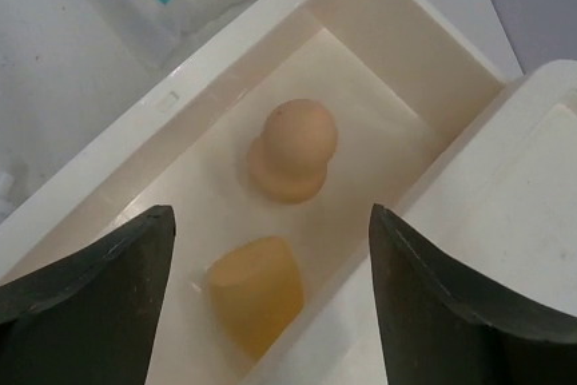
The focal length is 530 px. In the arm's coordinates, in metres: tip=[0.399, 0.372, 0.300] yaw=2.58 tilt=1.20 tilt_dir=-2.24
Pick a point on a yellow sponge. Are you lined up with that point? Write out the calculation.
Yellow sponge: pixel (255, 293)
Spot straight below the gripper: (218, 257)
Gap right in the picture ≈ 0.013 m
Gap up in the picture ≈ -0.017 m
Picture right, in the arm's axes = (cos(yaw), sin(yaw)) = (cos(2.58), sin(2.58)) = (-0.846, 0.533)
Picture up, in the arm's axes = (-sin(yaw), cos(yaw)) = (-0.533, -0.846)
Move = gap right × picture right + gap up × picture up = 0.013 × (-0.846, 0.533) + (-0.017) × (-0.533, -0.846) = (-0.002, 0.021) m
New position = tip + move = (0.399, 0.372) + (-0.002, 0.021) = (0.397, 0.393) m
Length of the move = √((-0.002)² + 0.021²) = 0.021 m
Lined up (within 0.02 m)? 0.021 ≥ 0.02, so no
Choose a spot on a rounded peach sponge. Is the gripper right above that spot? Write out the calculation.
Rounded peach sponge: pixel (293, 149)
Spot straight below the gripper: (218, 257)
Gap right in the picture ≈ 0.029 m
Gap up in the picture ≈ 0.049 m
Picture right, in the arm's axes = (cos(yaw), sin(yaw)) = (cos(2.58), sin(2.58)) = (-0.846, 0.533)
Picture up, in the arm's axes = (-sin(yaw), cos(yaw)) = (-0.533, -0.846)
Move = gap right × picture right + gap up × picture up = 0.029 × (-0.846, 0.533) + 0.049 × (-0.533, -0.846) = (-0.051, -0.026) m
New position = tip + move = (0.399, 0.372) + (-0.051, -0.026) = (0.348, 0.346) m
Length of the move = √((-0.051)² + (-0.026)²) = 0.057 m
Lined up (within 0.02 m)? 0.057 ≥ 0.02, so no
